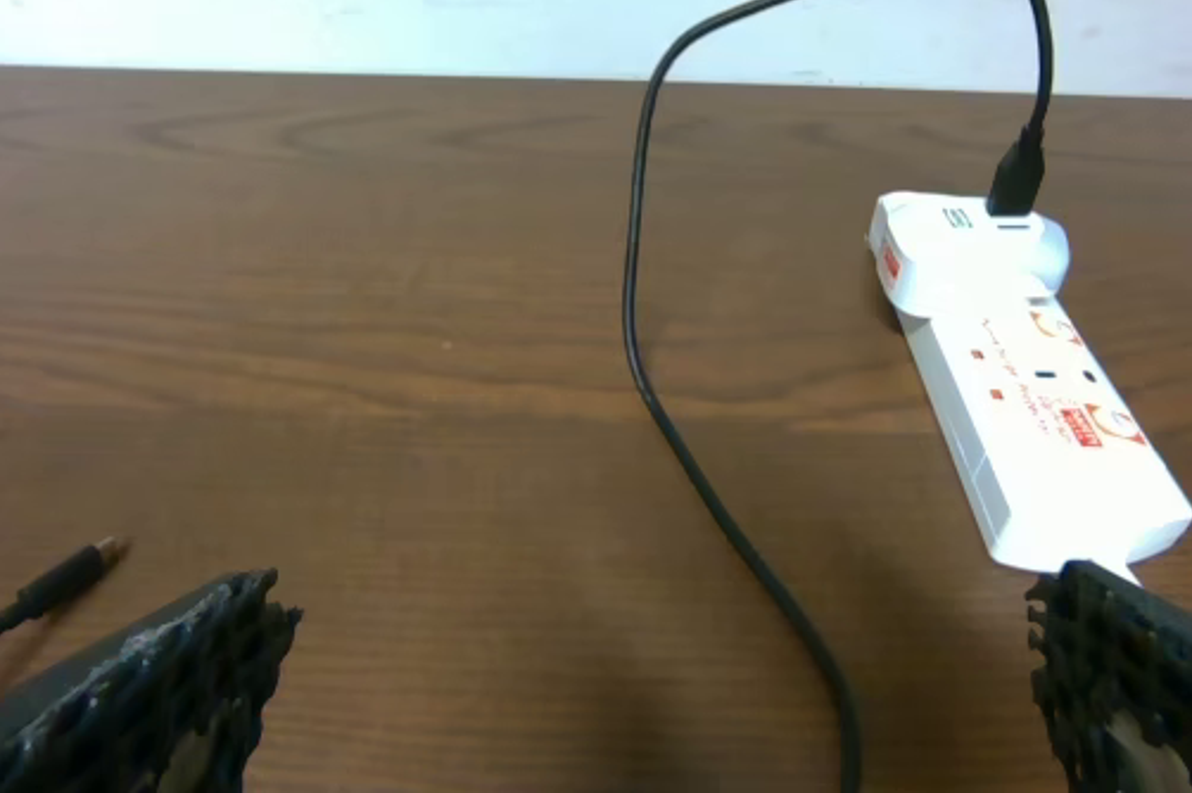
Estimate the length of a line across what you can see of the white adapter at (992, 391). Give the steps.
Real span: about 5.7 cm
Endpoints: (937, 417), (1088, 347)
Span in pixels = sqrt((1088 - 937)^2 + (417 - 347)^2) = 166 px
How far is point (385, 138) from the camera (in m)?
0.490
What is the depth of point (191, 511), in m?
0.265
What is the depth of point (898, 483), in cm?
27.3
